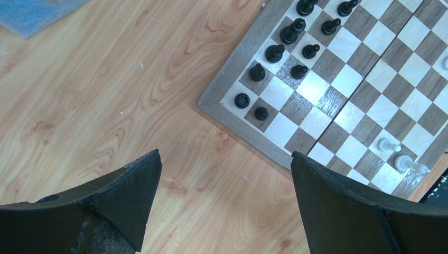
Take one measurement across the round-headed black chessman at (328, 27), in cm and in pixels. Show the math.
Actual size ~ 2.1 cm
Edges: (321, 30), (340, 24)
Size in pixels = sqrt((340 - 321)**2 + (30 - 24)**2) = 20 px
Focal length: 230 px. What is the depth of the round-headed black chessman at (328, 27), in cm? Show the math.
Distance = focal length * actual size / size in pixels = 230 * 2.1 / 20 = 24.1 cm
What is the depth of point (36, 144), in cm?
28.4
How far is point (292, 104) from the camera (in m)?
0.269
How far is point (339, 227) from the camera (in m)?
0.086
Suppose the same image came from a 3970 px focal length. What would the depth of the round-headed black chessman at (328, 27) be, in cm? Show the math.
Distance = focal length * actual size / size in pixels = 3970 * 2.1 / 20 = 416.9 cm
